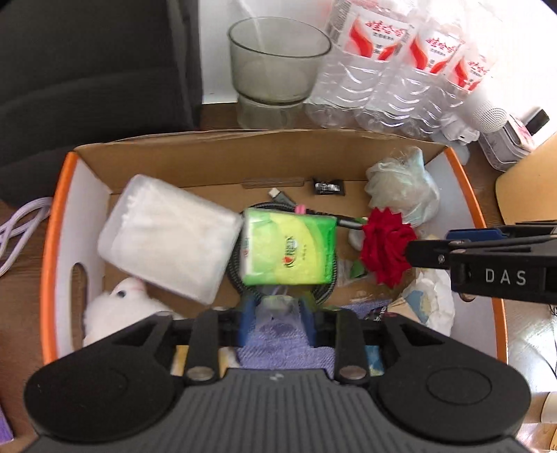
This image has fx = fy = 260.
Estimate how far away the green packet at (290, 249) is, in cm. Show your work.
True size ≈ 6.6 cm
Edge pixels: (241, 246), (334, 253)
Size in pixels = √((334 - 241)² + (253 - 246)²) = 93 px
Distance from the camera = focal length · true size / size in pixels = 260 · 6.6 / 93 = 18.5 cm
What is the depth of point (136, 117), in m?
0.146
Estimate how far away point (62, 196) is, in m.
0.131
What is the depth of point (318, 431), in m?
0.040
